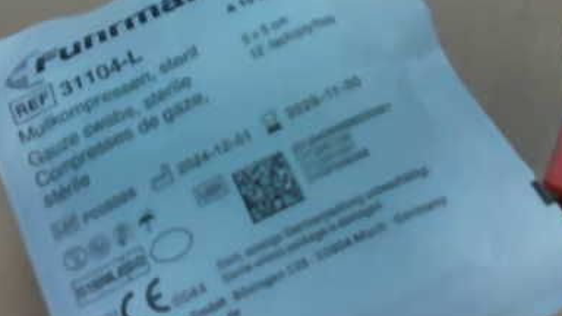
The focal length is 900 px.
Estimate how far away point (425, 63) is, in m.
0.131
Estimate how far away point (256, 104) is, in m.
0.130
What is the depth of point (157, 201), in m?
0.127
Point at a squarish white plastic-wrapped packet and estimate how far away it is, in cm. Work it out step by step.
Location: (277, 217)
Edges: (39, 282), (471, 97)
Size in pixels = √((471 − 39)² + (282 − 97)²) = 470 px
Actual size ≈ 6.7 cm
Distance from the camera = focal length × actual size ÷ size in pixels = 900 × 6.7 ÷ 470 = 12.8 cm
